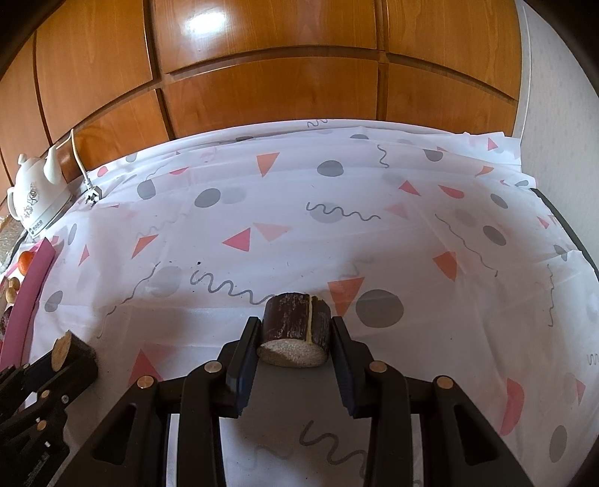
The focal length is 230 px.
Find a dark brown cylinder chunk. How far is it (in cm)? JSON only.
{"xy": [296, 333], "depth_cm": 9.5}
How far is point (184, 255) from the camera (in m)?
0.174
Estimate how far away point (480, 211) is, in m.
0.195
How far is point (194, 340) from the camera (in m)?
0.123
